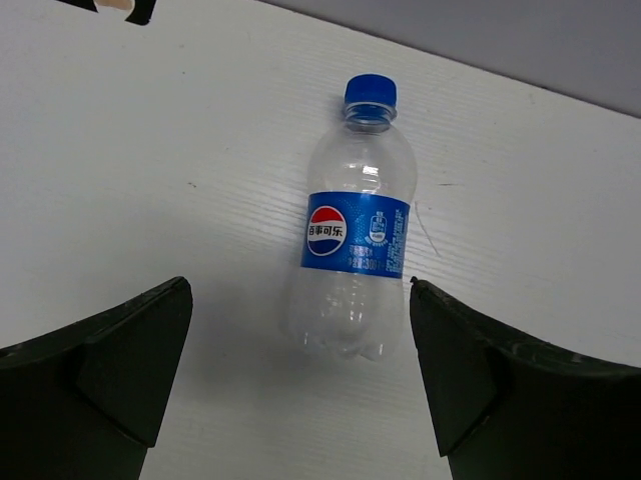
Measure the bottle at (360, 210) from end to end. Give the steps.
Real span ≈ 15.4 cm
Edge pixels: (340, 356), (380, 75)
Span in the image = √((380 − 340)² + (356 − 75)²) = 284 px
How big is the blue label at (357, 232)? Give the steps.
Real span ≈ 5.1 cm
Edge pixels: (307, 227), (404, 238)
Span in the image = √((404 − 307)² + (238 − 227)²) = 98 px
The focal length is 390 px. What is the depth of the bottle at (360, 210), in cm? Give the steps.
Distance = focal length × real span / span in the image = 390 × 15.4 / 284 = 21.1 cm
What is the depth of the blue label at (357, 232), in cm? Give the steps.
Distance = focal length × real span / span in the image = 390 × 5.1 / 98 = 20.3 cm
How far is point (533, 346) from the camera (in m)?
0.082
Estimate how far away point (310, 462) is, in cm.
24.8
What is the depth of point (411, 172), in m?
0.237
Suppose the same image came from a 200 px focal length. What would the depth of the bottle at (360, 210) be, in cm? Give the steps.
Distance = focal length × real span / span in the image = 200 × 15.4 / 284 = 10.8 cm
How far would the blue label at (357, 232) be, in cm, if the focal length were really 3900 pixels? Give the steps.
Distance = focal length × real span / span in the image = 3900 × 5.1 / 98 = 203.0 cm
